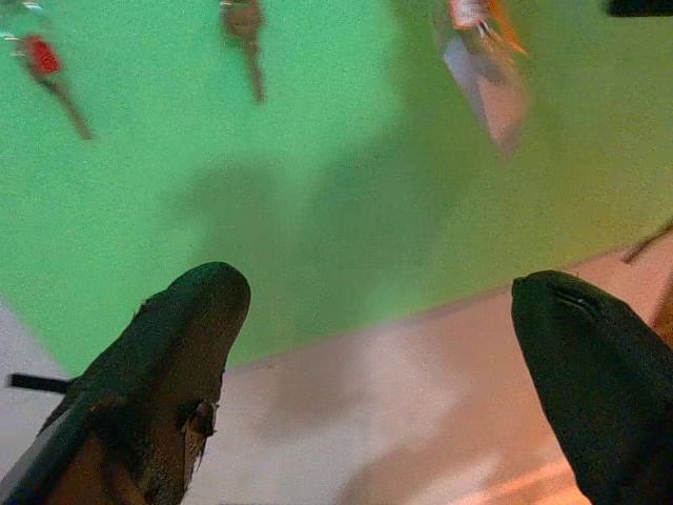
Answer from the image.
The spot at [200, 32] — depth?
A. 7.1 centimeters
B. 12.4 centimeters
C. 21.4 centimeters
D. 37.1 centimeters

C

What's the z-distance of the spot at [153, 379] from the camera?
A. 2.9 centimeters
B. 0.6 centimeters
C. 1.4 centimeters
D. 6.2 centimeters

D

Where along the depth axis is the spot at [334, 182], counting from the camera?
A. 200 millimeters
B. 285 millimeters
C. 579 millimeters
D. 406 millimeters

B

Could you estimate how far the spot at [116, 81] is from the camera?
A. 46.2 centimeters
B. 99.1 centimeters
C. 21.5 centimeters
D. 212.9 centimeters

C

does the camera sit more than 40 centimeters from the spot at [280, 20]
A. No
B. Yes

A

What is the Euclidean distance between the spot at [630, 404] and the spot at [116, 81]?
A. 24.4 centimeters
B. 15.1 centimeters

A

